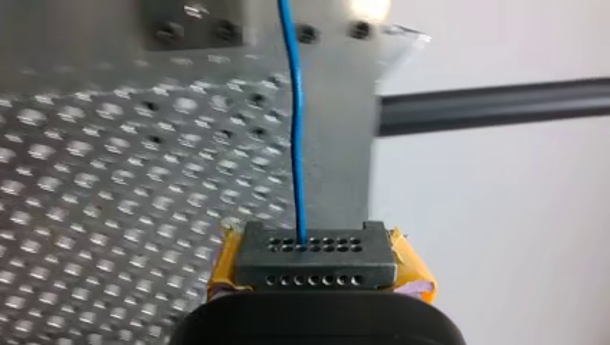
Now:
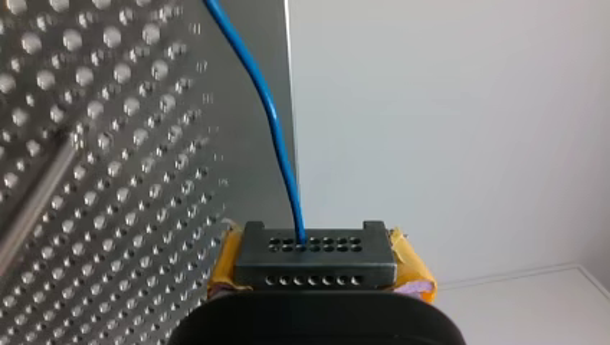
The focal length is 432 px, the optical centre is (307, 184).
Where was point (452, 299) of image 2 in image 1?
out of view
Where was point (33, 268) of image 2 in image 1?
out of view
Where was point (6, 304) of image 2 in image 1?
out of view
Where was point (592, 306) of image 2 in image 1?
out of view
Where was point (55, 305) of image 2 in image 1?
out of view
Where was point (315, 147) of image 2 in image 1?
hidden
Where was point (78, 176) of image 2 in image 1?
out of view
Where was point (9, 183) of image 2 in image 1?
out of view
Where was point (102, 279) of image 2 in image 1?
out of view
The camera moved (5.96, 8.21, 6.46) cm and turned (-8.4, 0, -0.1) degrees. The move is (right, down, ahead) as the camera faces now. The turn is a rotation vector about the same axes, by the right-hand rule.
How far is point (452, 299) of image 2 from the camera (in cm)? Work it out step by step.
Match in image 1: out of view, so can't triangulate
Estimated depth ~ 132.3 cm
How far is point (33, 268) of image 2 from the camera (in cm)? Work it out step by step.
Match in image 1: out of view, so can't triangulate
Estimated depth ~ 30.0 cm
